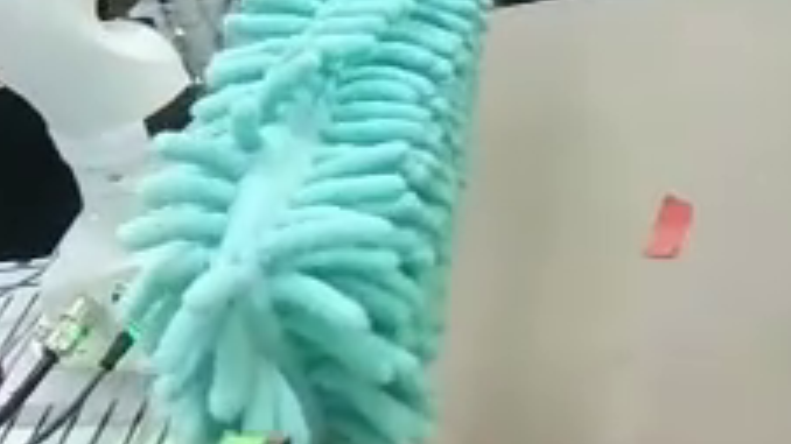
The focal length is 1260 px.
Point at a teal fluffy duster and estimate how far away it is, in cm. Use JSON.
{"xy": [295, 232], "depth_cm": 27.3}
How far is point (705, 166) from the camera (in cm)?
79.1
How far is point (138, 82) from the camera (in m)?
0.867
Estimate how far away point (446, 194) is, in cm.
33.3
